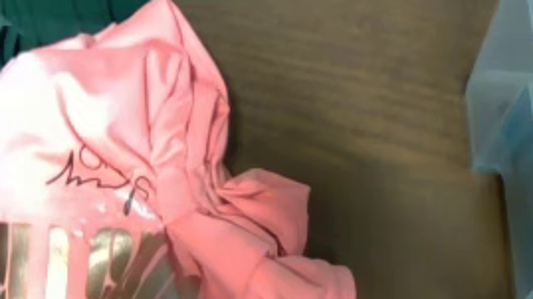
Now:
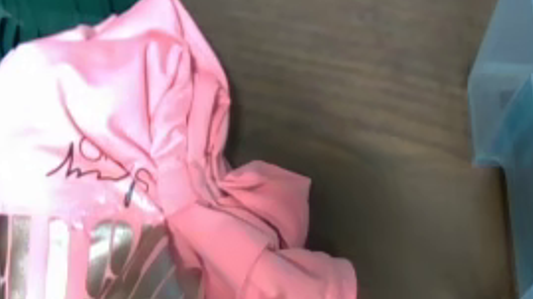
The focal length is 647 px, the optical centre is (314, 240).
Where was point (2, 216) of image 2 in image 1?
[3, 224]
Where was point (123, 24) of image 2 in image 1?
[123, 33]
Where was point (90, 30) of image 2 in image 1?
[90, 39]
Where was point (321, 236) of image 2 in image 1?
[321, 244]
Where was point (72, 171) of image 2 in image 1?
[72, 179]
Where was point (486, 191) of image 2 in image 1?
[484, 198]
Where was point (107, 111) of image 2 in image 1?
[107, 120]
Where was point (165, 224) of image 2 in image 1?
[164, 232]
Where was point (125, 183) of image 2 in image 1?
[125, 191]
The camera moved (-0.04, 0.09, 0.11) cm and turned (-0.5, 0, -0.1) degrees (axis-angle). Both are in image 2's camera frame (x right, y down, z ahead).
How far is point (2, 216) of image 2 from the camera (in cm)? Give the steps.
Match in image 1: (3, 224)
Lens distortion: small
Without the rotation = (3, 224) rotated by (0.5, 0, 0.1) degrees = (3, 218)
Shift in y = 218 - 216 = 2 px, too small to triangulate
Depth by eye ~ 29.2 cm
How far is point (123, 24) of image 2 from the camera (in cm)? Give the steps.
Match in image 1: (123, 33)
Lens distortion: small
Without the rotation = (123, 33) rotated by (0.5, 0, 0.1) degrees = (123, 26)
Shift in y = 26 - 24 = 2 px, too small to triangulate
Depth by eye ~ 30.3 cm
